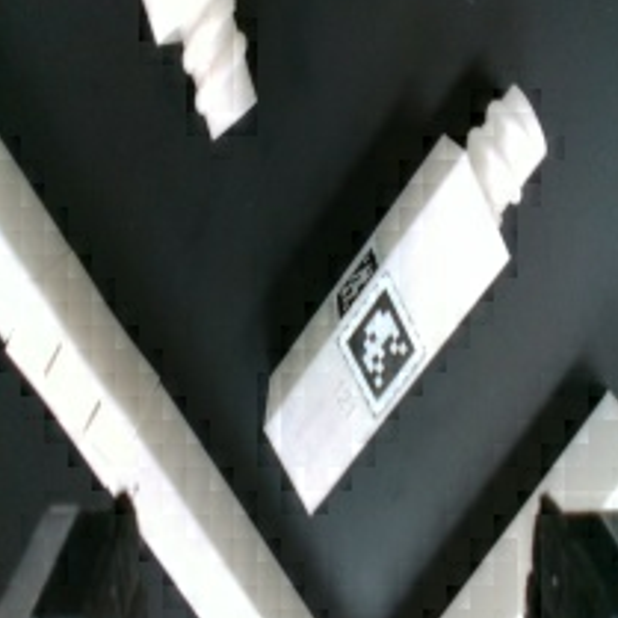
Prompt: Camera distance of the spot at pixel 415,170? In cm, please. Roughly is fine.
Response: Roughly 20 cm

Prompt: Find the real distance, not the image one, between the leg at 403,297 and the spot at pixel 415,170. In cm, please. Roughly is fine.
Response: Roughly 4 cm

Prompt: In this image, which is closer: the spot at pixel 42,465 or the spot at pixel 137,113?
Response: The spot at pixel 137,113

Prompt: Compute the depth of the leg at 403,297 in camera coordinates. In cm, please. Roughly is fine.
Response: Roughly 19 cm

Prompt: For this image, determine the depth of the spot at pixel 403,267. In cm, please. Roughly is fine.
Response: Roughly 18 cm

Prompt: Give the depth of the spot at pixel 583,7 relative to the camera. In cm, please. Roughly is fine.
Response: Roughly 19 cm

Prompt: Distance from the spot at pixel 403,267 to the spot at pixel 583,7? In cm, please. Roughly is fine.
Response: Roughly 10 cm

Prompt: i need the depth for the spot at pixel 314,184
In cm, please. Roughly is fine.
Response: Roughly 21 cm

